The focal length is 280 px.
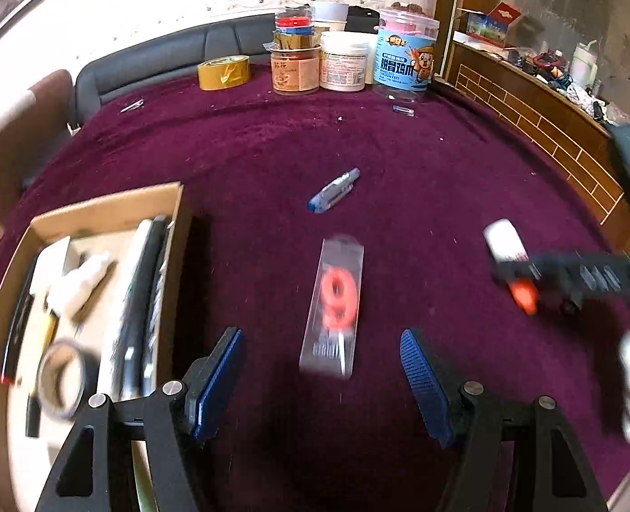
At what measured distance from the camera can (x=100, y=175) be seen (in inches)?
10.38

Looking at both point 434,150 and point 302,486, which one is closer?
point 302,486

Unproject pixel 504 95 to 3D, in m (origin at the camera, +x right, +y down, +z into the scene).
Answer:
(0.730, -0.630, 0.754)

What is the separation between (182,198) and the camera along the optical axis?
18.5 cm

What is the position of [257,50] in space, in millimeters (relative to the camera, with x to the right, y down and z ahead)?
(-277, -976, 1032)

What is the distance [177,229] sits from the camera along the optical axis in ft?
0.558

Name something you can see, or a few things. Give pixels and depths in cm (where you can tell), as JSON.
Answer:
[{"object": "bottle", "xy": [507, 249], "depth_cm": 17.0}, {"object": "blue pen", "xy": [333, 190], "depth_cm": 23.0}, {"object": "clear packet", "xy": [335, 303]}, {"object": "cardboard box", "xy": [175, 245], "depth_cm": 16.4}]

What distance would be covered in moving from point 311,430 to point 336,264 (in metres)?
0.108

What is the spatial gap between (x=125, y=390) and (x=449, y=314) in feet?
0.679

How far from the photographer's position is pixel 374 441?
0.120 m

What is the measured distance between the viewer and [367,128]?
1.045 ft

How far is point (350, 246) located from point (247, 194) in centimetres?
10.2

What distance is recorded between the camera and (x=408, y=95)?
14.98 inches

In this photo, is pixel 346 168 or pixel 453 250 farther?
pixel 346 168

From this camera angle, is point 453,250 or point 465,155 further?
point 465,155

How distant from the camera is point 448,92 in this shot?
390 millimetres

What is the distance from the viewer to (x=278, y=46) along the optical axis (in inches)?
13.05

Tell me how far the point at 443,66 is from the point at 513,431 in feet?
5.297
